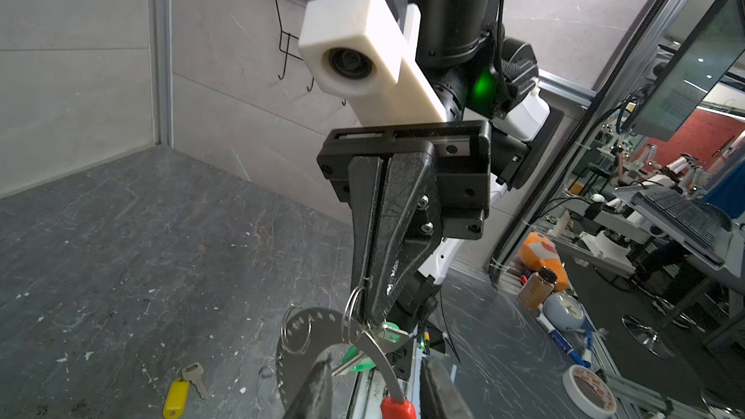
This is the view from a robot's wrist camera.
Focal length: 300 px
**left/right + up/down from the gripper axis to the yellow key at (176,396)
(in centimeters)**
25.9 left, 29.1 down

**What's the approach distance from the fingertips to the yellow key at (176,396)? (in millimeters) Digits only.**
183

